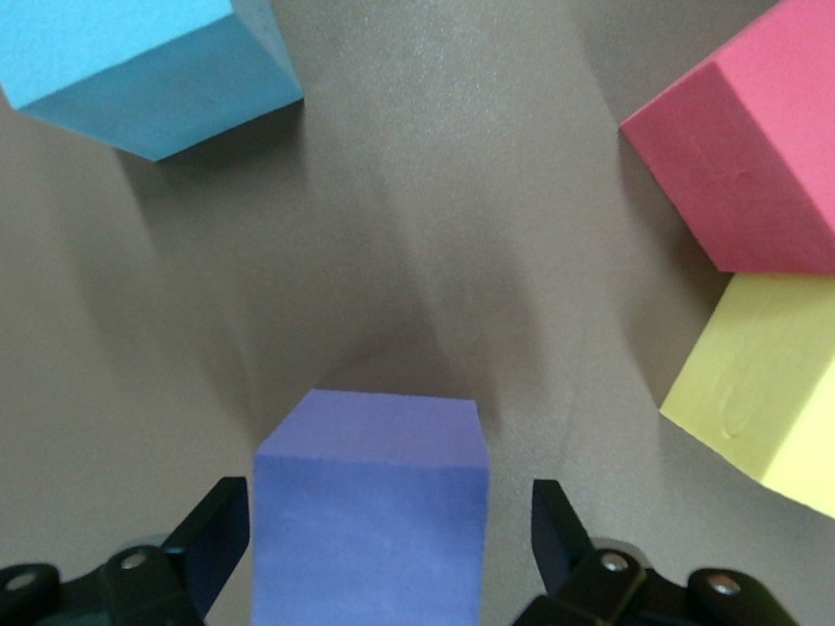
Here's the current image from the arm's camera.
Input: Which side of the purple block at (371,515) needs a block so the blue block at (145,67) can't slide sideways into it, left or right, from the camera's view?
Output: Left.
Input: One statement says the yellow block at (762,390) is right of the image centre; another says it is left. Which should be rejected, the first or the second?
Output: The second.
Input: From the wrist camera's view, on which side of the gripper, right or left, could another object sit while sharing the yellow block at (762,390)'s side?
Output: Right.
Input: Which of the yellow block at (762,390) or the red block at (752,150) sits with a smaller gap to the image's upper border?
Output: The red block.
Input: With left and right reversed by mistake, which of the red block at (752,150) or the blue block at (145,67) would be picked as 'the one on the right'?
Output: The blue block.
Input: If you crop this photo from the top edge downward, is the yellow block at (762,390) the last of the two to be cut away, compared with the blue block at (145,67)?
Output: Yes.
